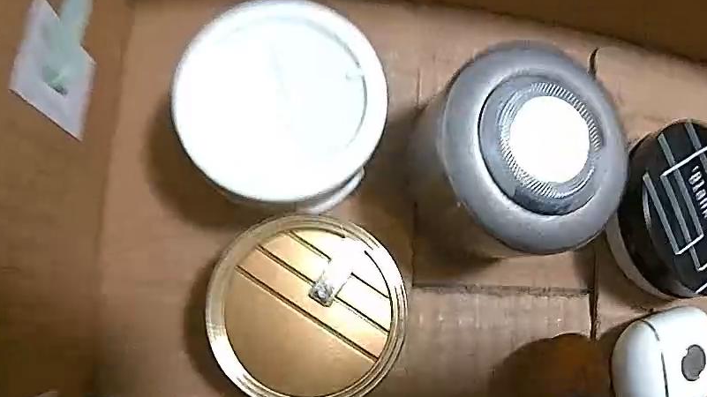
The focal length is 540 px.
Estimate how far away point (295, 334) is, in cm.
16.5
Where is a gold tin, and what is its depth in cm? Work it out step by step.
Pixel: (307, 311)
Edges: (204, 309), (405, 320)
Size in the image = √((405 − 204)² + (320 − 309)²) = 201 px
Real size ≈ 6.2 cm
Distance from the camera = focal length × real size / size in the image = 540 × 6.2 / 201 = 16.7 cm
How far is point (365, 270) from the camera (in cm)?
16.9
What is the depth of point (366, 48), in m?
0.162
